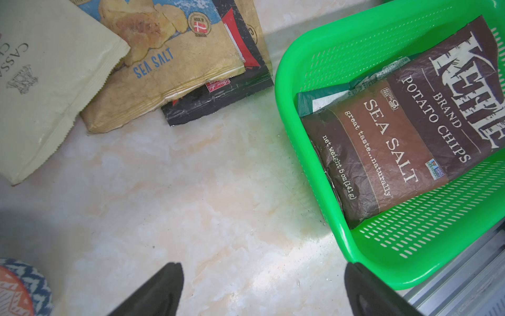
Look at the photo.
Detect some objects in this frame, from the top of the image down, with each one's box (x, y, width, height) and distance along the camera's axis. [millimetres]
green plastic basket: [275, 0, 230, 290]; 206 mm
black snack bag: [161, 0, 113, 126]; 236 mm
tan sea salt chip bag: [72, 0, 173, 133]; 220 mm
black snack bag: [302, 16, 203, 213]; 235 mm

